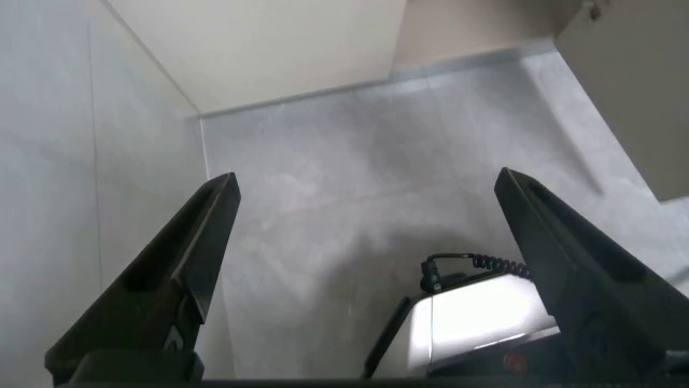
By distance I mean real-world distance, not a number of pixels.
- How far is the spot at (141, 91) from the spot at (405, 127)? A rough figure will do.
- 54 cm
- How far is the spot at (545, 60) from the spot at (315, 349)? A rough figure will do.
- 87 cm
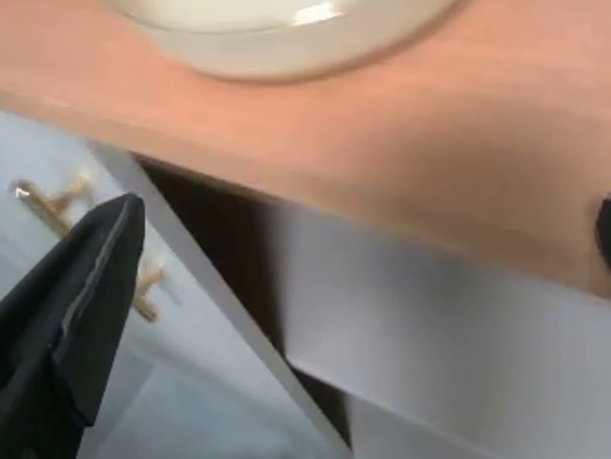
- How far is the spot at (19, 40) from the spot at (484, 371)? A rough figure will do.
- 41 cm
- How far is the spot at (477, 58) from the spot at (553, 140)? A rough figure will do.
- 4 cm
